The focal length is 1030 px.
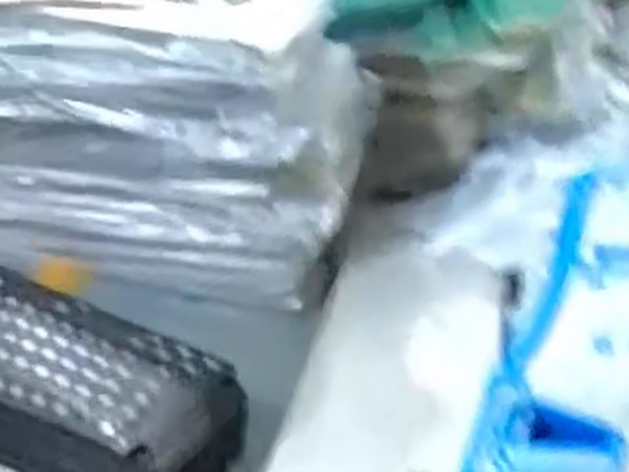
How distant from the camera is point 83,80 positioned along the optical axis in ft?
2.812

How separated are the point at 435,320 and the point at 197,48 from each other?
315 mm

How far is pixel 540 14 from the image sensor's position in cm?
117.3

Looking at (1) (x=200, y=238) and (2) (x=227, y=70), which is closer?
(2) (x=227, y=70)

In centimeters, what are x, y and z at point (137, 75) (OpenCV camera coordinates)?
(-14.7, -13.5, 84.9)

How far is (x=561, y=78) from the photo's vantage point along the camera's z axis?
1.145m

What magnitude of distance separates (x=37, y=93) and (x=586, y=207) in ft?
1.467

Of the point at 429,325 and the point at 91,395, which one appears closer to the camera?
the point at 91,395

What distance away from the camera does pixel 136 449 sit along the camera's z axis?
2.131ft

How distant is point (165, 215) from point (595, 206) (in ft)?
1.207

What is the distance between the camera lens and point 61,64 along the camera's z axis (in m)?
0.851

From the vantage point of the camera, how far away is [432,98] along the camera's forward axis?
3.385ft

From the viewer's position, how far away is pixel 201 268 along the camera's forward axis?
972mm

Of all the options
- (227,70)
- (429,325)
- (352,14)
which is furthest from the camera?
(352,14)

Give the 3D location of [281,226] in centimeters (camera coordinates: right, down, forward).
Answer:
(-3.1, -0.9, 92.2)

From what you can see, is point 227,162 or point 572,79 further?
point 572,79

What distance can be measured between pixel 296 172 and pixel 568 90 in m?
0.386

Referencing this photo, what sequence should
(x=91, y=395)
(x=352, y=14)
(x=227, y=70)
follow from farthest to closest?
(x=352, y=14) > (x=227, y=70) > (x=91, y=395)

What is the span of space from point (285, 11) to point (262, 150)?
123 millimetres

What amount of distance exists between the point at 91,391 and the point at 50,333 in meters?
0.070

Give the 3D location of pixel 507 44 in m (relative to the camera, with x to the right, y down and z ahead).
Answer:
(0.188, -0.195, 1.110)

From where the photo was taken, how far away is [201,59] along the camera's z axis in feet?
2.710

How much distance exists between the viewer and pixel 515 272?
0.916 meters
